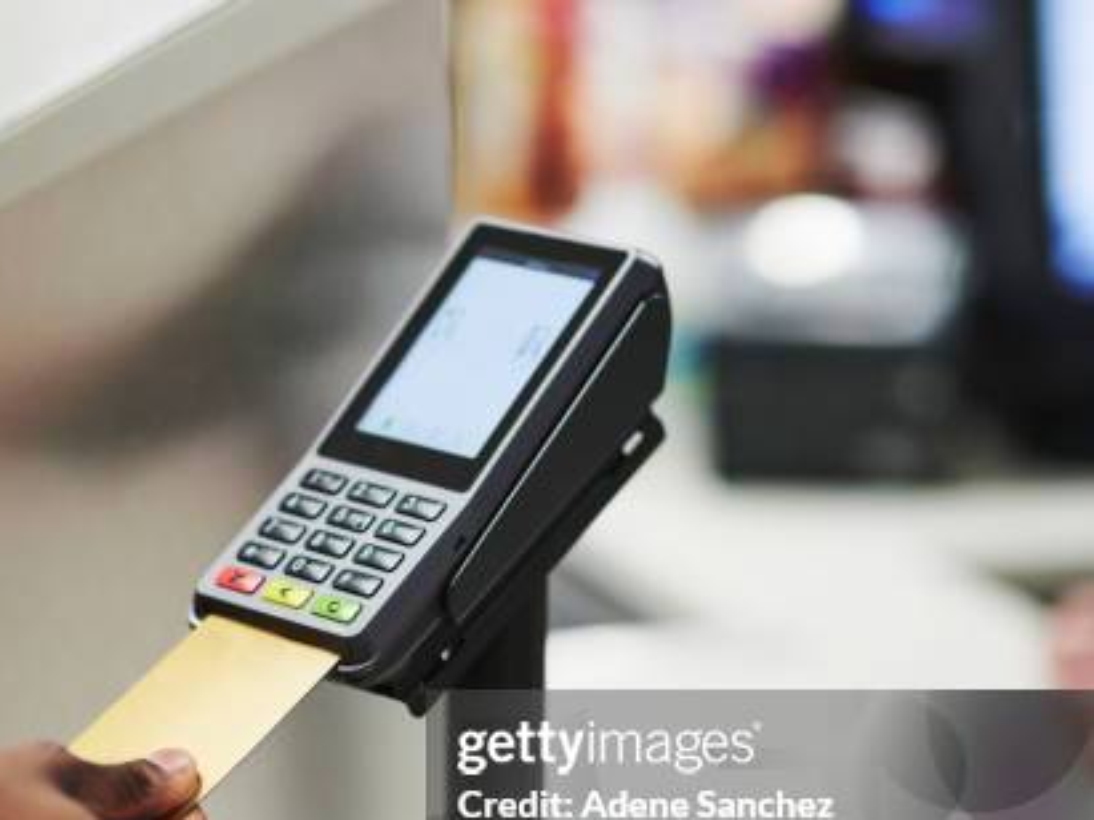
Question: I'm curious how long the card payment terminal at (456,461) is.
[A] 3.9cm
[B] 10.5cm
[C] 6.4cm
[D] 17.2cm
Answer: [D] 17.2cm

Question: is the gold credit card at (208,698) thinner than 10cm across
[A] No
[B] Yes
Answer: [B] Yes

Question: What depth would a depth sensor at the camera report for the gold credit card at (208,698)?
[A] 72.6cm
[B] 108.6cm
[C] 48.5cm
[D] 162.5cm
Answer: [B] 108.6cm

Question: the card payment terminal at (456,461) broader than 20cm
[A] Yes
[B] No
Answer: [B] No

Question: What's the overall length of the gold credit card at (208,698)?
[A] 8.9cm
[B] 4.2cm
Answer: [A] 8.9cm

